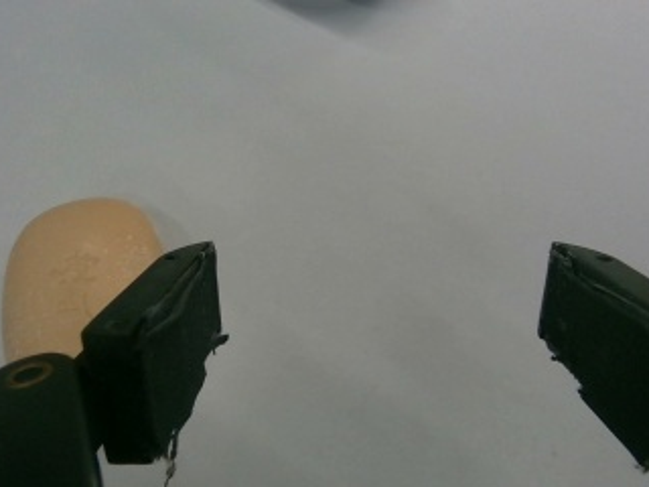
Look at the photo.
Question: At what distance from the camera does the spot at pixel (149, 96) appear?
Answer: 23.7cm.

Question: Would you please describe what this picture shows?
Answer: Two dark, worn gripper fingers are open above a pale grey surface, with a smooth tan object resting on the left, partly behind one finger.

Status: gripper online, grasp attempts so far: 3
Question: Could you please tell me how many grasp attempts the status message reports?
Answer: 3 attempts

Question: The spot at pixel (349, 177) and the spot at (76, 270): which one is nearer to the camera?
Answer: The spot at (76, 270).

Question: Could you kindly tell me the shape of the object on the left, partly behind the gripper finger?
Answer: A rounded oval

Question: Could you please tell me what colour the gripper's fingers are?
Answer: Black

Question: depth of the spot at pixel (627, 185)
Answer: 22.8cm.

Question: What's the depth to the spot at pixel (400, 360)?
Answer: 18.3cm.

